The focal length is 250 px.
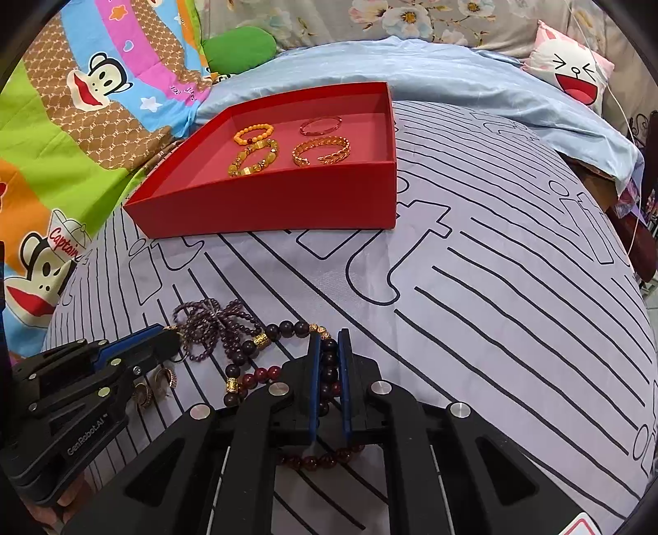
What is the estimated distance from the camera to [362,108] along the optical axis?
11.35 inches

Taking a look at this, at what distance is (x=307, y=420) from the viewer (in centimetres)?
6.5

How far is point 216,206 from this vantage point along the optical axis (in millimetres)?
165

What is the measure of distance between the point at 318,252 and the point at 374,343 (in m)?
0.070

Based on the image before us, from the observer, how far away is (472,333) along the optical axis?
0.377 ft

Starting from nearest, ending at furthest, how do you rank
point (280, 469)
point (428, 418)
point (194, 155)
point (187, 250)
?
point (428, 418) < point (280, 469) < point (187, 250) < point (194, 155)

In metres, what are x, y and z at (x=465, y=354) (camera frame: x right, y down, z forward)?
(0.067, 0.039, 0.110)

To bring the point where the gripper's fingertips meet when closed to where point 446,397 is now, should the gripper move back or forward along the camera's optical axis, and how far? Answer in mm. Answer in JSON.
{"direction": "back", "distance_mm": 29}

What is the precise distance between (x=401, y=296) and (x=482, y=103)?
0.463 metres

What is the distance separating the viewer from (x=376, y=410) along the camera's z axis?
68 millimetres

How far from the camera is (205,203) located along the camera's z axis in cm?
16.2

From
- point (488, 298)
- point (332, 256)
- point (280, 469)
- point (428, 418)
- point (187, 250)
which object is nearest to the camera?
point (428, 418)

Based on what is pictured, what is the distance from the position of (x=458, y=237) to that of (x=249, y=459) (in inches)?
6.37

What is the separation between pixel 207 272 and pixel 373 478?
0.549 feet

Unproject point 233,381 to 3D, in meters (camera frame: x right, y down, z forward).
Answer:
(-0.050, 0.054, 0.117)

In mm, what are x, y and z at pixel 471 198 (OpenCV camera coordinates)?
(109, -61, 169)

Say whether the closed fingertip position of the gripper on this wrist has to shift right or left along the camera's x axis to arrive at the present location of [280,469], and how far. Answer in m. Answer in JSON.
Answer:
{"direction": "left", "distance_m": 0.025}

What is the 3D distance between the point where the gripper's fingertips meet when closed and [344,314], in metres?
0.019

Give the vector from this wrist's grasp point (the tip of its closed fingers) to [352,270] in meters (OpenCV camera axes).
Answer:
(0.012, -0.040, 0.022)

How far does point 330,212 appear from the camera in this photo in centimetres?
15.7

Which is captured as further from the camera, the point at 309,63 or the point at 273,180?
the point at 309,63

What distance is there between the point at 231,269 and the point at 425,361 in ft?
0.449

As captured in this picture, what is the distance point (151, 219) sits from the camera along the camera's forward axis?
0.186 m

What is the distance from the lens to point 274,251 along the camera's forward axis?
0.171m

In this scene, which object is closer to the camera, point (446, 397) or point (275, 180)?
point (446, 397)

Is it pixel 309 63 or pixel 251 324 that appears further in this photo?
pixel 309 63

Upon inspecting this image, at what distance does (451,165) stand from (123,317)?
32.1cm
